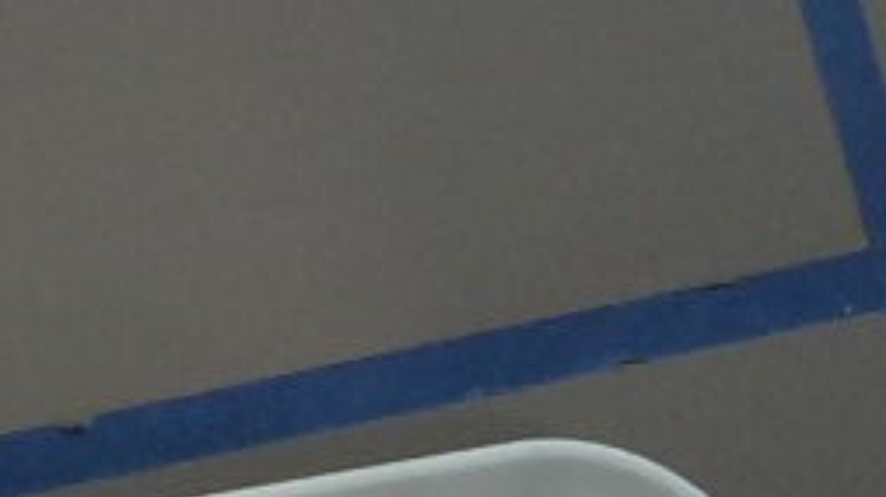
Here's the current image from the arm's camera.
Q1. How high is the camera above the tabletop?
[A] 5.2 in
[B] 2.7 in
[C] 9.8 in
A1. C

